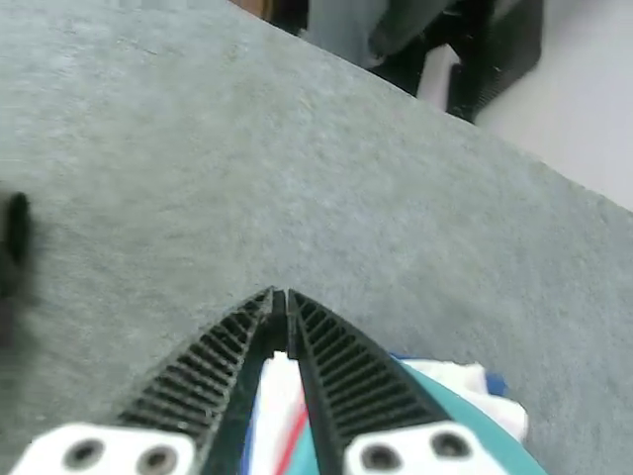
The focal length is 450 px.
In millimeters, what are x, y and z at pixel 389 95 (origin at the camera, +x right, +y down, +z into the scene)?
(66, -115, 378)

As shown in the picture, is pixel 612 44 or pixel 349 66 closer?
pixel 349 66

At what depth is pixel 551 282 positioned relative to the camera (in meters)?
0.38

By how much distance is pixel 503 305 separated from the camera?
35.8cm

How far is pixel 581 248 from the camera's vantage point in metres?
0.40

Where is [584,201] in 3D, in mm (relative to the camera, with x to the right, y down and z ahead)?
(249, -28, 410)

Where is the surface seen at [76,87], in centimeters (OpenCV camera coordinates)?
(-15.8, -9.8, 30.5)

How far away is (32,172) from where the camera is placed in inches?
11.13

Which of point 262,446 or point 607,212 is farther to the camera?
point 607,212

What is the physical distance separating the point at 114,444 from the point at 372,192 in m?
0.30

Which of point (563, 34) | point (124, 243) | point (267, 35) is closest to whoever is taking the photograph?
point (124, 243)

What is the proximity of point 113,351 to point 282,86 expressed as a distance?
0.22 m

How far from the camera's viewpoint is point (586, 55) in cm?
89.9

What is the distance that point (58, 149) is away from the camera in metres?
0.29

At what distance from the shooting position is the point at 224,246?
305 millimetres

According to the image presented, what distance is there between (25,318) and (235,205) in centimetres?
14.3

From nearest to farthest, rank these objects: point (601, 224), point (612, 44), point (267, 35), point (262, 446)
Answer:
point (262, 446) < point (267, 35) < point (601, 224) < point (612, 44)

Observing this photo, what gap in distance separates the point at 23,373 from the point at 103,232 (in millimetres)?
92

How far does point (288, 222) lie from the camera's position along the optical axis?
0.32 meters

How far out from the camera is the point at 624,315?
1.280 feet

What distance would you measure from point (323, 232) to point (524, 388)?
0.639 ft

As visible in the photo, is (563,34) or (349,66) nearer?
(349,66)

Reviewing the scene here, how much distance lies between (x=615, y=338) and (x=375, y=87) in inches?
11.57
